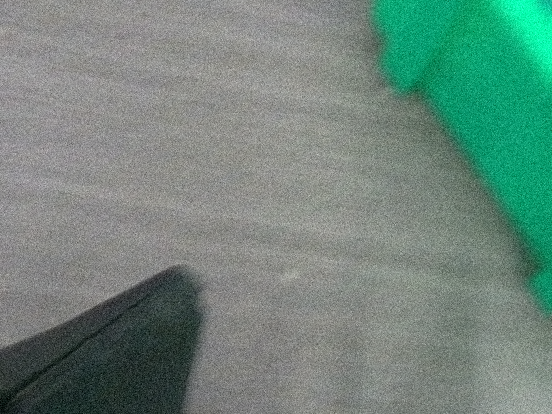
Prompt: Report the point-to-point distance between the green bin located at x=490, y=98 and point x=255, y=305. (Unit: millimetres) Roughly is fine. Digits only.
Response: 94

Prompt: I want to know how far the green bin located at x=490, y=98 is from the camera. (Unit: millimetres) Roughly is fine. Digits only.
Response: 206

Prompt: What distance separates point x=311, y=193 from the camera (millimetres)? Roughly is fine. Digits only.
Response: 236

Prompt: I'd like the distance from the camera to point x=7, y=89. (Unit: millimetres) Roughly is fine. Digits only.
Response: 239

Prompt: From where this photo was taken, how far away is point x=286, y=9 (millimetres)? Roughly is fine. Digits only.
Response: 256

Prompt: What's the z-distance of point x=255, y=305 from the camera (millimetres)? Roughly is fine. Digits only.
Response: 224

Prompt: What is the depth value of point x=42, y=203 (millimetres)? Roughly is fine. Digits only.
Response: 229

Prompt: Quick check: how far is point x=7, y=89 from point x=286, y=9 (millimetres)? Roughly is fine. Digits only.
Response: 91

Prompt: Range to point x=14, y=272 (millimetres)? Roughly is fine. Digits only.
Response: 223

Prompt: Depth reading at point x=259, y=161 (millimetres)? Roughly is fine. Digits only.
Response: 238

